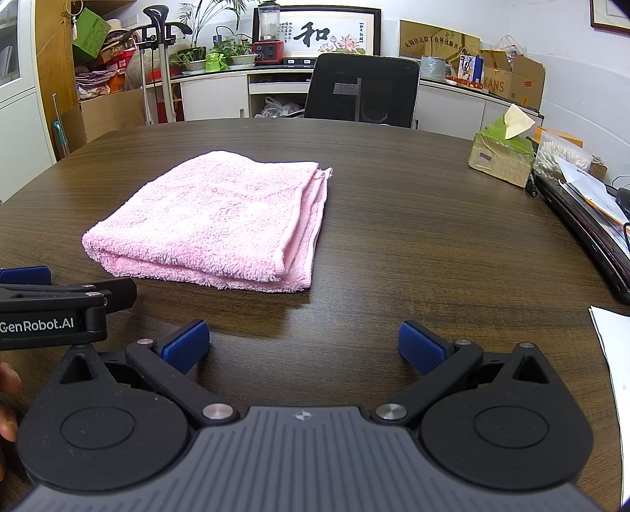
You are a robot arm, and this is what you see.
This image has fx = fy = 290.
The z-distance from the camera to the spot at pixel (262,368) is 5.3 in.
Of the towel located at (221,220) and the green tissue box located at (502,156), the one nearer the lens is the towel.
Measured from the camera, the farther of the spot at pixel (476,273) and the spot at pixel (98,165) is the spot at pixel (98,165).
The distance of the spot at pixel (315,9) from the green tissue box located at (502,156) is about 71.1 in.
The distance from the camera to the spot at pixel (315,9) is 54.0 in.
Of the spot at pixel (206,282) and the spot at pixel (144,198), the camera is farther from the spot at pixel (144,198).
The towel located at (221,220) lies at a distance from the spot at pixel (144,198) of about 3.1 in.
